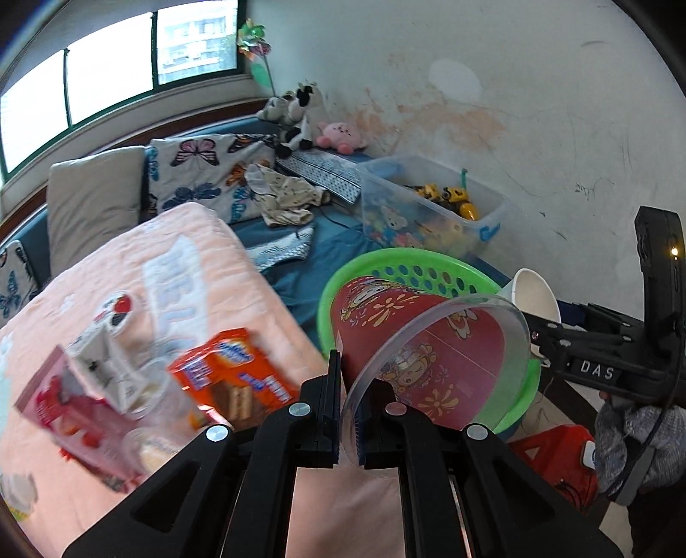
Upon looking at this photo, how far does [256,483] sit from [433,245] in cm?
72.8

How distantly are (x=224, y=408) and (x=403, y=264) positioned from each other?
294mm

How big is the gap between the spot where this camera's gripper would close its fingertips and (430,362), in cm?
4.7

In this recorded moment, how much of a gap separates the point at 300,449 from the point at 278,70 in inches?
67.03

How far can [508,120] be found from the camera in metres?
0.553

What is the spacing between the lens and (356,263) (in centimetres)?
33.1

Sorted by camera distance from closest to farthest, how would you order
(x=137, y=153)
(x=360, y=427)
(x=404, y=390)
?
(x=360, y=427) → (x=404, y=390) → (x=137, y=153)

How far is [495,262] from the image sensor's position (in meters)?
0.836

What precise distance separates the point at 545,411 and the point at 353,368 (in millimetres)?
1211

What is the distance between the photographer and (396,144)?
93.0 cm

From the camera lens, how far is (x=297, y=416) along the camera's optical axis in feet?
0.239

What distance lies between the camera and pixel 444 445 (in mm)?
62

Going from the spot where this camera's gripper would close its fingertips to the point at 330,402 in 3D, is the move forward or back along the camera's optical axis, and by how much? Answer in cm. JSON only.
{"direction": "back", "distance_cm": 5.0}

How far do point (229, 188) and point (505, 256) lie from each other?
109.1cm

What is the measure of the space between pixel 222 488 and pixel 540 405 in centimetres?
124.3

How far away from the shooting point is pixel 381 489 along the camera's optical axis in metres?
0.163

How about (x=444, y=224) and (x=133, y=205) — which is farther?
(x=133, y=205)

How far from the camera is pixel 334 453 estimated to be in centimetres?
6.5

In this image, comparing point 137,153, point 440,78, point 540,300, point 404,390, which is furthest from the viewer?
point 137,153

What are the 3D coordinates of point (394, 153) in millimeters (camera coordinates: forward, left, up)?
(960, -215, 566)

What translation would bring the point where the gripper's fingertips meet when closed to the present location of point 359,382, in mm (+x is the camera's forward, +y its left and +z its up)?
(-50, -6, 6)

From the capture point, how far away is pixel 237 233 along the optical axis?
91.3 cm

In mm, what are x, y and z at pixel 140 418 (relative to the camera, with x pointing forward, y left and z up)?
(149, 164, -102)

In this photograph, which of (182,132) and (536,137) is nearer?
(536,137)

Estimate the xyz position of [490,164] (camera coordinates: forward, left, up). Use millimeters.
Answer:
(685, -480, 412)

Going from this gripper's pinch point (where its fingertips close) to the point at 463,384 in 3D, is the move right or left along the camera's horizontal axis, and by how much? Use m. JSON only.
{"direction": "right", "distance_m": 0.062}

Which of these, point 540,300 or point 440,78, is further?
point 440,78
